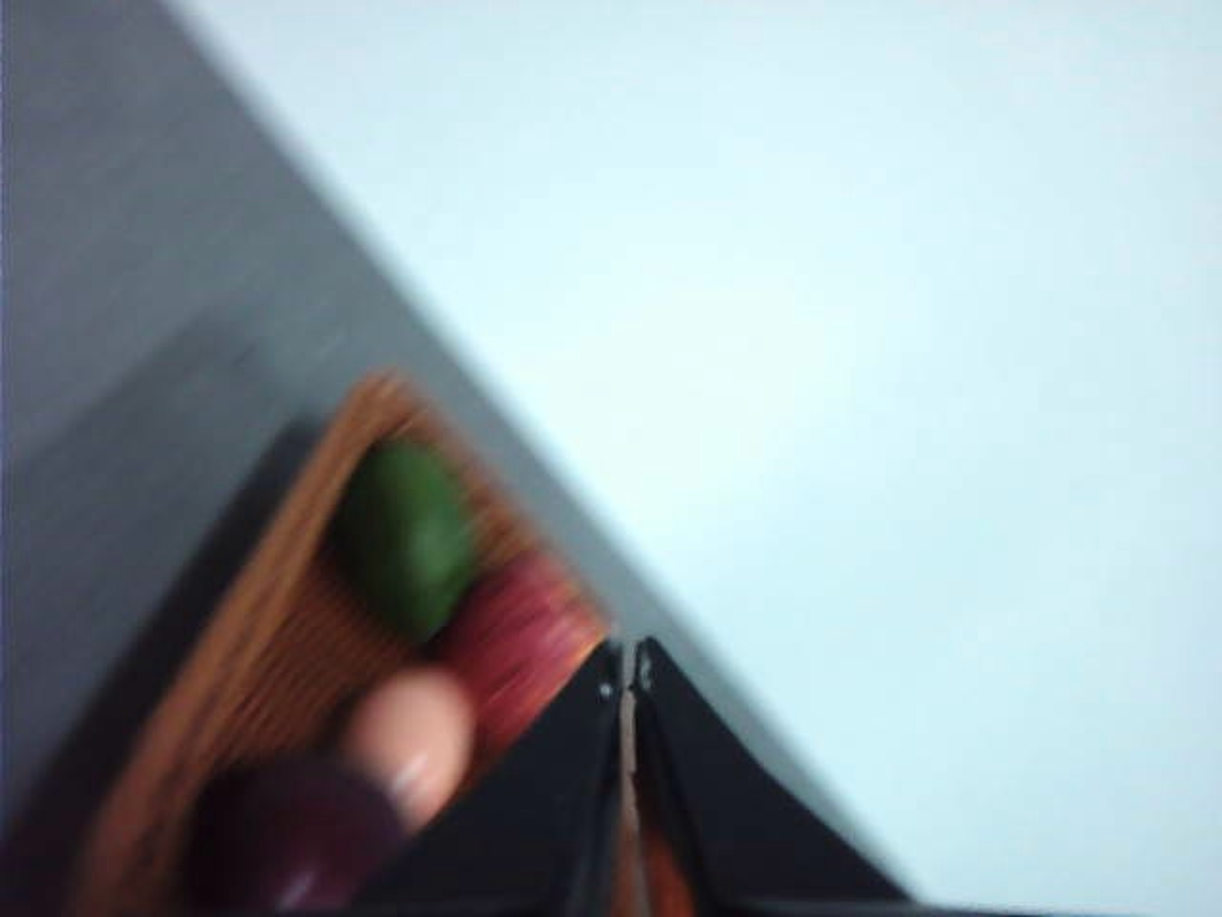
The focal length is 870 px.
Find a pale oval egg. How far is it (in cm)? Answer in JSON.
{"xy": [411, 734], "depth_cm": 28.8}
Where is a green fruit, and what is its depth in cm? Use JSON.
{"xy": [405, 541], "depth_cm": 35.7}
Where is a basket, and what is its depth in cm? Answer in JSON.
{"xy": [251, 652], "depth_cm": 21.6}
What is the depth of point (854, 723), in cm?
95.8
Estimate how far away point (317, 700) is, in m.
0.312
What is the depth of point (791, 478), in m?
0.823
